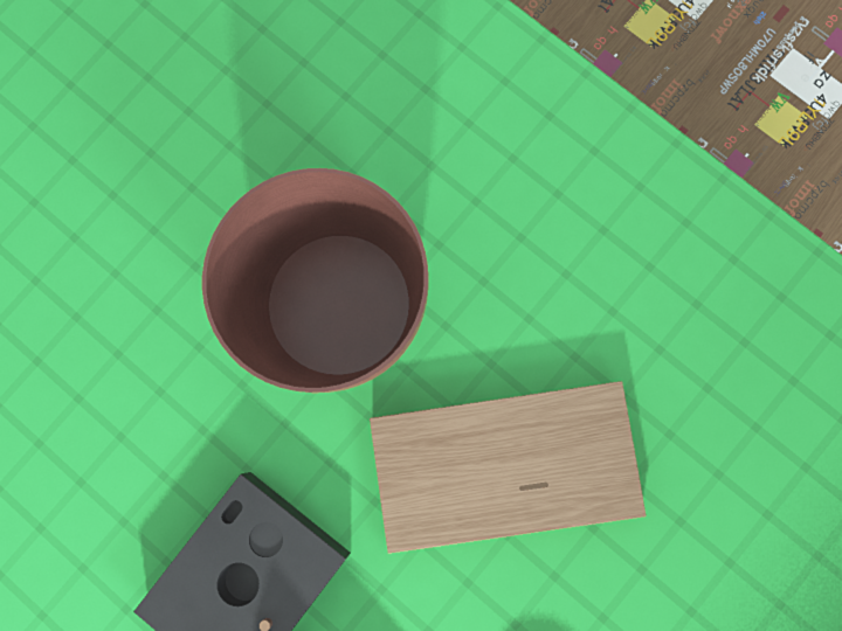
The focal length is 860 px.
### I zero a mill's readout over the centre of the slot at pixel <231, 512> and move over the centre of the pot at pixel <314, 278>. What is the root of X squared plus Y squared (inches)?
7.7 inches.

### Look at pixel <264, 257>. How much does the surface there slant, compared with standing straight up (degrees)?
12 degrees.

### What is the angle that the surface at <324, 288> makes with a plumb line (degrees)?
90 degrees.

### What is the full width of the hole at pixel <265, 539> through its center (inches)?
1.1 inches.

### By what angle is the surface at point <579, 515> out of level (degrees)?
0 degrees.

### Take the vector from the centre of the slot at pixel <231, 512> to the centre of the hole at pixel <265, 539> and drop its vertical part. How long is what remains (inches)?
1.4 inches.

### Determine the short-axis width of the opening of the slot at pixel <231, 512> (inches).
0.5 inches.

